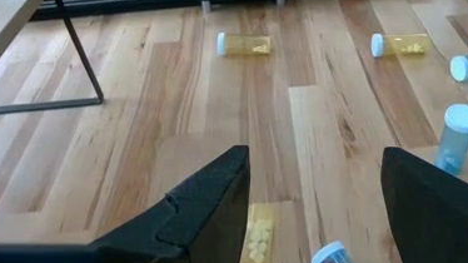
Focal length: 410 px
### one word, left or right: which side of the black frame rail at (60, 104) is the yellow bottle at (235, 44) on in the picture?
Right.

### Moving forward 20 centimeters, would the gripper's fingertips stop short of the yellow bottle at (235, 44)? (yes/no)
Yes.

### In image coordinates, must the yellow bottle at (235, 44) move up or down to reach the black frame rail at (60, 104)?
Down.

